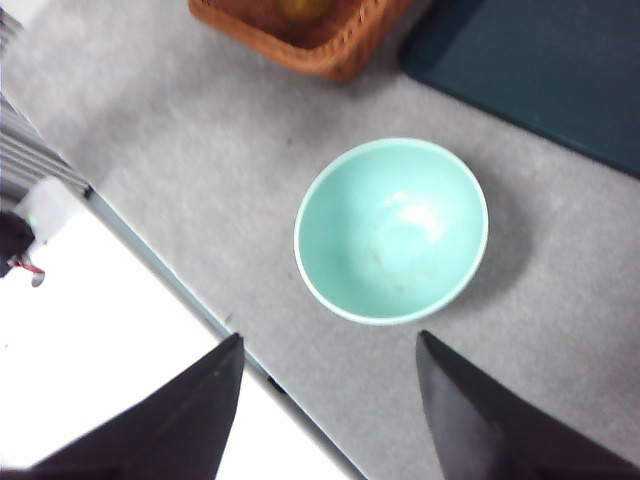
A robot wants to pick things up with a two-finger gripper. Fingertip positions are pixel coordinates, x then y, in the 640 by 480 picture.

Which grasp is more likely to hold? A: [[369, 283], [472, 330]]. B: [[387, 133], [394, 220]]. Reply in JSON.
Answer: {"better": "B", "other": "slips"}

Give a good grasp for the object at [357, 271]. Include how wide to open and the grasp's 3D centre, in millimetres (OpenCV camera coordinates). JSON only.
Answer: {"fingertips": [[388, 134], [393, 219]], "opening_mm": 69, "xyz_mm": [45, -46, 326]}

